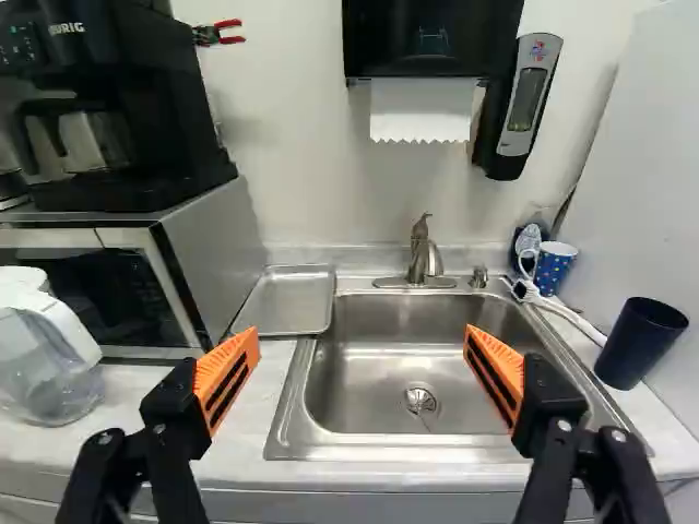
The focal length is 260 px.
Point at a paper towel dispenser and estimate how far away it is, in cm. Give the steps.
Position in the image: (394, 37)
Edges: (343, 39), (514, 39)
Span in the image = 514 - 343 = 171 px
True span ~ 28.8 cm
Distance = focal length * true span / span in the image = 260 * 28.8 / 171 = 43.8 cm
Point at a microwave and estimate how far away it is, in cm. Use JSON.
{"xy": [158, 283], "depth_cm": 43.6}
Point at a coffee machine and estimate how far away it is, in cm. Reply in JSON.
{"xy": [127, 139], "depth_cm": 46.2}
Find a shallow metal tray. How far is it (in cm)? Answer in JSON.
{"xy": [289, 300], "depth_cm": 73.1}
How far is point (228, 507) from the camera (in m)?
0.42
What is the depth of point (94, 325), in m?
0.49
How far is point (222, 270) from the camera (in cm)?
58.3
